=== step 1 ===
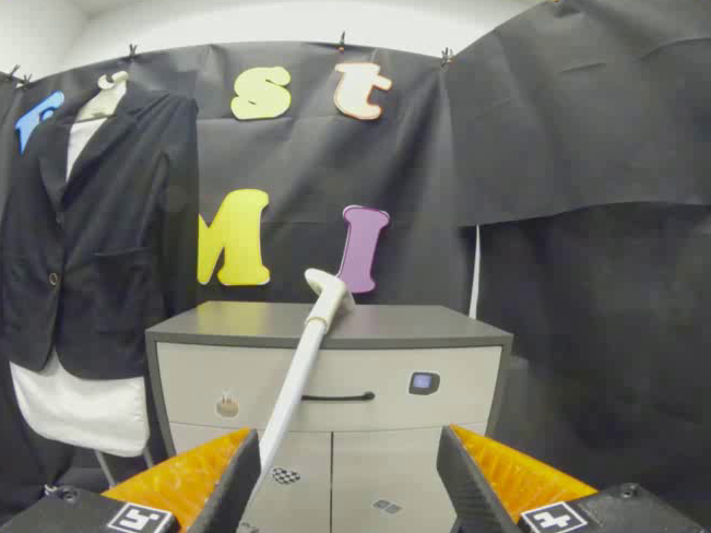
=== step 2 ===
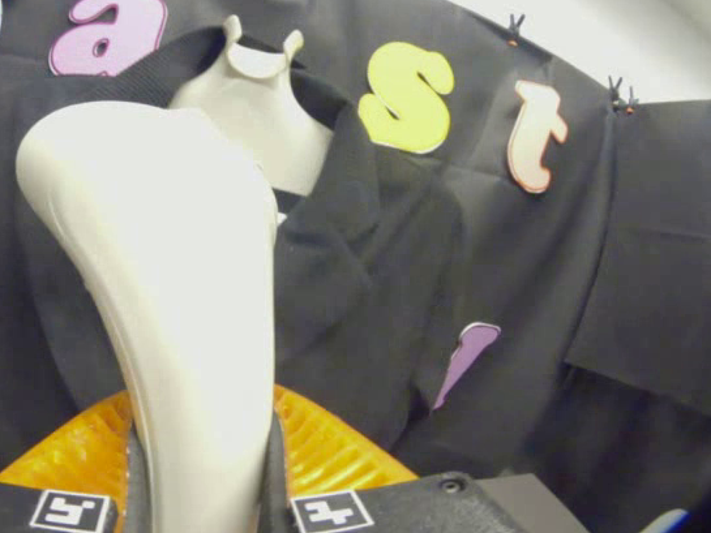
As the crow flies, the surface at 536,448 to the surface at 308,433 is 111.6 cm.
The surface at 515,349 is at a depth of 88.9 cm.
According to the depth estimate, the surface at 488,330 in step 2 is 83.1 cm from the camera.
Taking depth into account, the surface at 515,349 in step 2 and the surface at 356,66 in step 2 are 71.9 cm apart.
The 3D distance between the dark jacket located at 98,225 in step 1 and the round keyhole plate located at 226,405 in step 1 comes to 40.8 cm.
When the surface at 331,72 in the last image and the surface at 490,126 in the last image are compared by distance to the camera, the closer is the surface at 331,72 in the last image.
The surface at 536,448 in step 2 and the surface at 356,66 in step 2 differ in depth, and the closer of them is the surface at 356,66 in step 2.
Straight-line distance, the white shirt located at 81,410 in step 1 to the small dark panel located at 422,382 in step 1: 65.1 cm.
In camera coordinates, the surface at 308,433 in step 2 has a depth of 11.1 cm.
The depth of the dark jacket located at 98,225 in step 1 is 49.7 cm.
